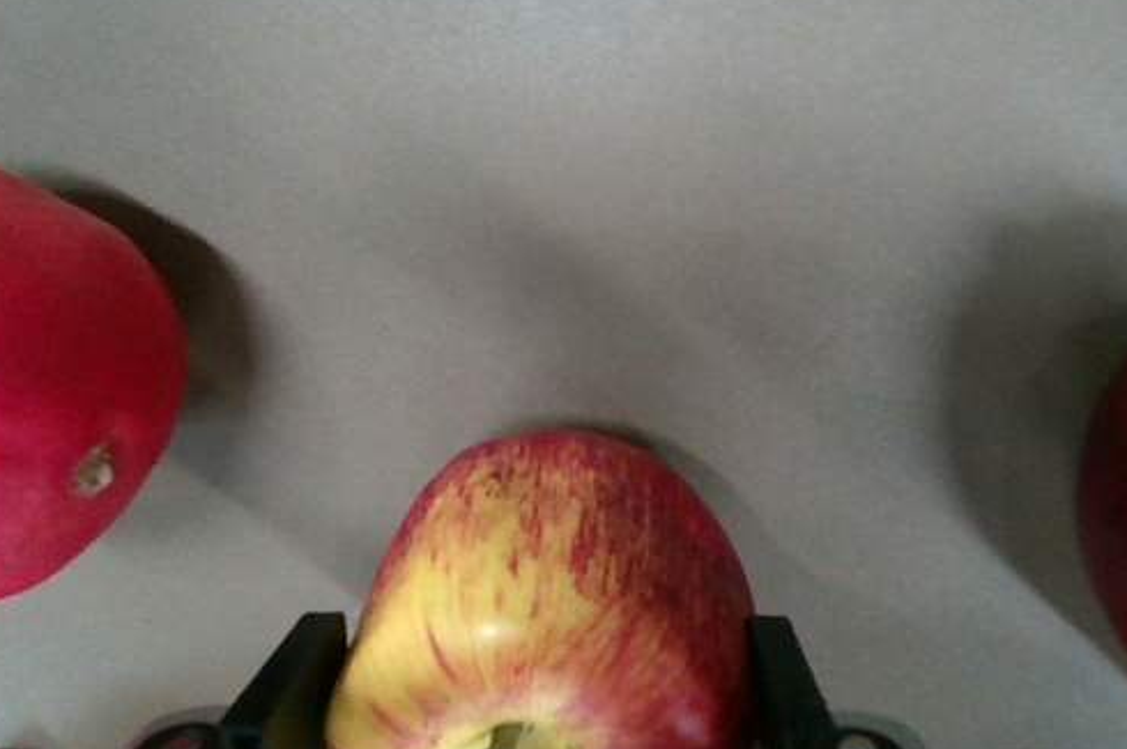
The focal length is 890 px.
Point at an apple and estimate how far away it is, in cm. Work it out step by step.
Pixel: (539, 715)
Edges: (348, 658), (746, 658)
Apparent size = 746 - 348 = 398 px
Actual size ≈ 6.1 cm
Distance from the camera = focal length * actual size / apparent size = 890 * 6.1 / 398 = 13.6 cm
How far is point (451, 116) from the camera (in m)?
0.168
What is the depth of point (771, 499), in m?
0.181
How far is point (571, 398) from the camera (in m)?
0.180
